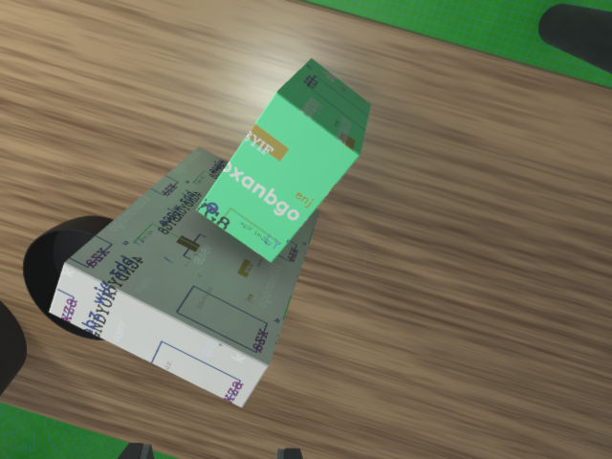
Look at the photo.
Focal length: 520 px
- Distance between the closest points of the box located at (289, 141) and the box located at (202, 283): 1 centimetre
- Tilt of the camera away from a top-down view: 28 deg
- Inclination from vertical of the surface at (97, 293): 90 deg
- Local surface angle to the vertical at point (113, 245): 0 deg
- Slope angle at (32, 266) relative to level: 87 deg
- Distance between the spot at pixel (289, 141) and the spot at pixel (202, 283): 10 centimetres
